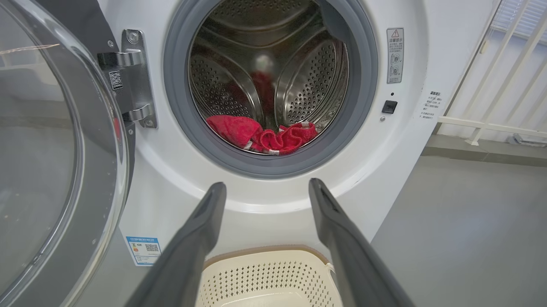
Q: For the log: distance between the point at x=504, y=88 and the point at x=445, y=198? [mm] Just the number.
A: 810
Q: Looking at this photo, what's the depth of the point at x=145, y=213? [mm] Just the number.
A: 377
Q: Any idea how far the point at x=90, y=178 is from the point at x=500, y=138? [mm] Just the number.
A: 1919
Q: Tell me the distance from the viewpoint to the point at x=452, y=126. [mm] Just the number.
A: 1267
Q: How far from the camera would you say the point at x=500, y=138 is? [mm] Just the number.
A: 1243
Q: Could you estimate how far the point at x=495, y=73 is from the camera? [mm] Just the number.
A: 1067
